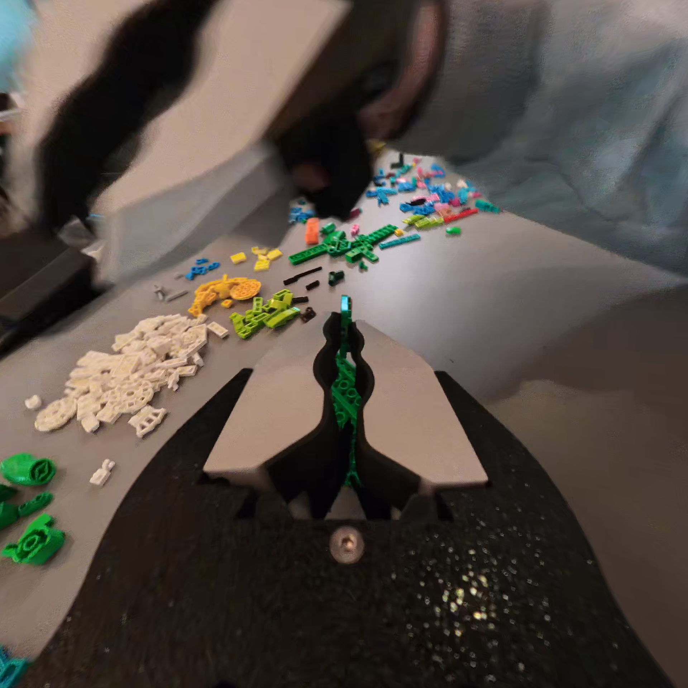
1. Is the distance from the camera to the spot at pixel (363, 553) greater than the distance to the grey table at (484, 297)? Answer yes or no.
No.
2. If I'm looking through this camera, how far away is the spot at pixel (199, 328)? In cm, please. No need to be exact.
27cm.
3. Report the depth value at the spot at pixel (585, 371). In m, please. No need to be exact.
0.19m.
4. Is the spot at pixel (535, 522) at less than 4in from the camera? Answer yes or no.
Yes.
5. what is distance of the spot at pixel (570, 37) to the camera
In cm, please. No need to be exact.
12cm.
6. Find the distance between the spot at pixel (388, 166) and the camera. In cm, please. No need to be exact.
53cm.
